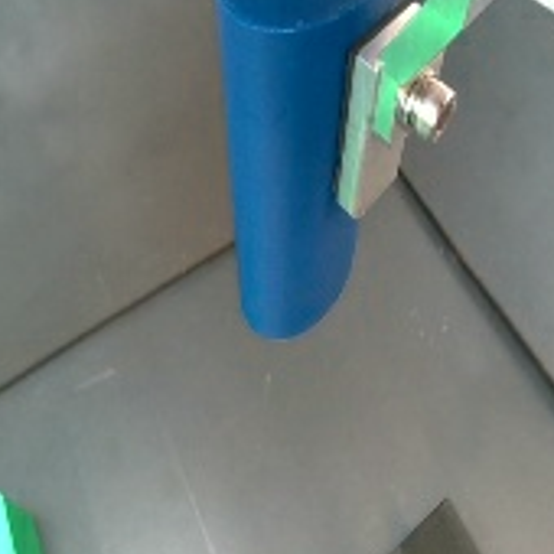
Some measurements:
How far off is the point at (x=30, y=448) from whoever took this picture?
A) 0.744 m
B) 0.167 m
C) 0.352 m
C) 0.352 m
Am I right that the point at (x=206, y=382) is closer to the camera than the point at (x=4, y=516), or not?
A) Yes
B) No
B) No
Report the depth value at the point at (x=278, y=490).
A) 0.532 m
B) 0.347 m
C) 0.816 m
B) 0.347 m
